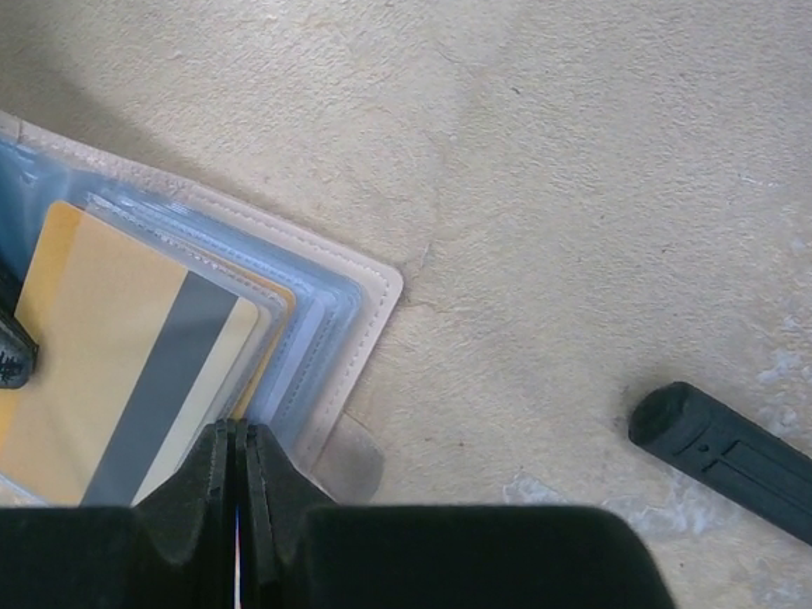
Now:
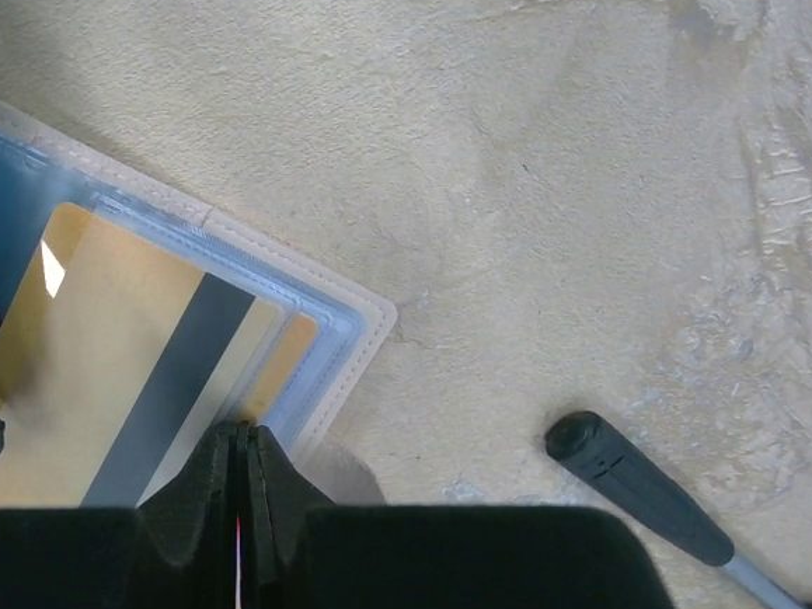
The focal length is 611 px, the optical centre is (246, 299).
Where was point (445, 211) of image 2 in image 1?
[429, 153]
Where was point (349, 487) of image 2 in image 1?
[385, 479]
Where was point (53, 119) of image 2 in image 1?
[51, 125]
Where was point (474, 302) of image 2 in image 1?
[489, 253]
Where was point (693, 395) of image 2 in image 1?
out of view
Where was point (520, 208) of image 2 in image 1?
[522, 137]
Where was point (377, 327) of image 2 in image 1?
[382, 297]
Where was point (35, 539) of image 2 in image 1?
on the gripper
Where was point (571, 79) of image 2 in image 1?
out of view
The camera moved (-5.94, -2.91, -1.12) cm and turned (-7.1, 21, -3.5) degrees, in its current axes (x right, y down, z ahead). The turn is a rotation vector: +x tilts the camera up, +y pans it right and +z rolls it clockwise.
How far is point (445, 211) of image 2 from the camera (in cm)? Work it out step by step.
In image 1: (429, 153)
Lens distortion: small
With the camera's turn undone = (429, 153) rotated by (7.1, -21, 3.5) degrees = (213, 82)
Disparity in x = 213 − 445 = -232 px
Pixels from centre = 213 − 246 = -33 px
Depth = (focal length × move right − pixels from centre × move ahead) ÷ disparity = (611 × (-5.94) − (-33) × (-1.12)) ÷ (-232) = (-3629.34 − 36.96) ÷ (-232) = -3666.3 ÷ (-232) = 15.8 cm
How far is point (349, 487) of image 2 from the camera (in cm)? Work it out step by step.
In image 1: (385, 479)
Lens distortion: small
With the camera's turn undone = (385, 479) rotated by (7.1, -21, 3.5) degrees = (149, 398)
Disparity in x = 149 − 349 = -200 px
Pixels from centre = 149 − 246 = -97 px
Depth = (focal length × move right − pixels from centre × move ahead) ÷ disparity = (611 × (-5.94) − (-97) × (-1.12)) ÷ (-200) = (-3629.34 − 108.64) ÷ (-200) = -3737.98 ÷ (-200) = 18.7 cm
